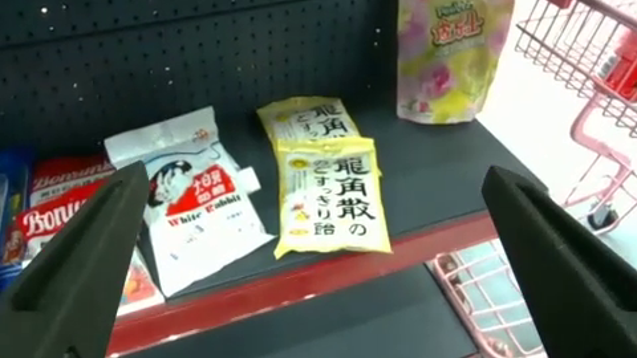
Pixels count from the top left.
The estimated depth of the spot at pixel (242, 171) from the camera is twenty-one inches.
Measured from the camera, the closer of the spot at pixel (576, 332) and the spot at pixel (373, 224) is the spot at pixel (576, 332).
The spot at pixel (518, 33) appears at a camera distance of twenty-seven inches.
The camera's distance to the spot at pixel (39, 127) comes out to twenty-two inches.
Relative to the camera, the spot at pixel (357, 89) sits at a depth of twenty-nine inches.
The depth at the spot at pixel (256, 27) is twenty-three inches.
